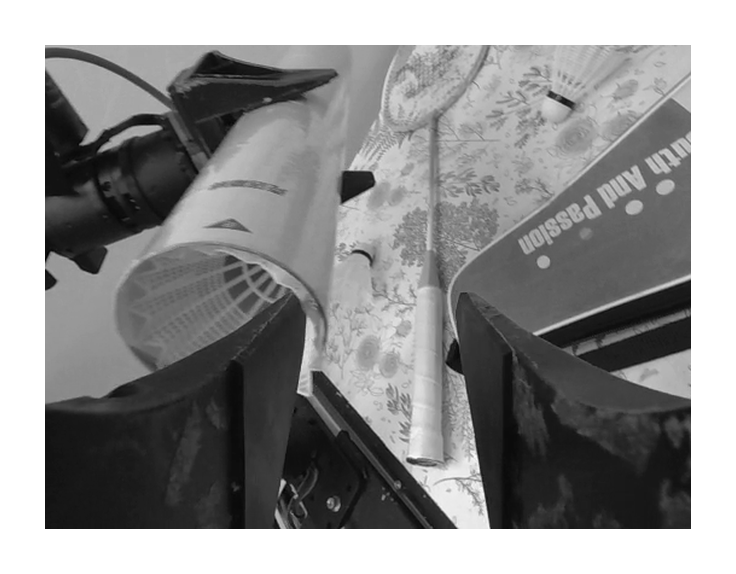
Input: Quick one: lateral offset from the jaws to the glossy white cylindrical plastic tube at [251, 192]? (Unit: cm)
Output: 4.3 left
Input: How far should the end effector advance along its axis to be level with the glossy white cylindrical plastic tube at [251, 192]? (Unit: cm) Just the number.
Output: 3.6
